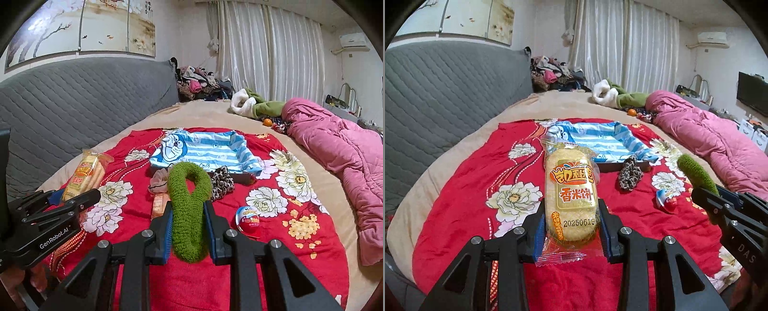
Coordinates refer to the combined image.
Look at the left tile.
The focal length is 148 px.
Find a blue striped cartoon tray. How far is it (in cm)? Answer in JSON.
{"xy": [242, 153], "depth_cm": 48.9}
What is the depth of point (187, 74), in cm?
184.7
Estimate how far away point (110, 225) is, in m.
0.281
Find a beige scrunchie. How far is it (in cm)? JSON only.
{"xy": [159, 182], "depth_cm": 37.0}
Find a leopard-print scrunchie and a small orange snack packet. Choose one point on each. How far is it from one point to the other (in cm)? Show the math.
Leopard-print scrunchie: at (222, 183), depth ≈ 34.3 cm
Small orange snack packet: at (159, 203), depth ≈ 31.2 cm
Gap across the image ≈ 14.8 cm
Depth gap = 34.3 - 31.2 = 3.1 cm
Total distance = sqrt(gap across the image^2 + depth gap^2) = sqrt(14.8^2 + 3.1^2) = 15.1 cm
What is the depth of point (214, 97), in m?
1.866
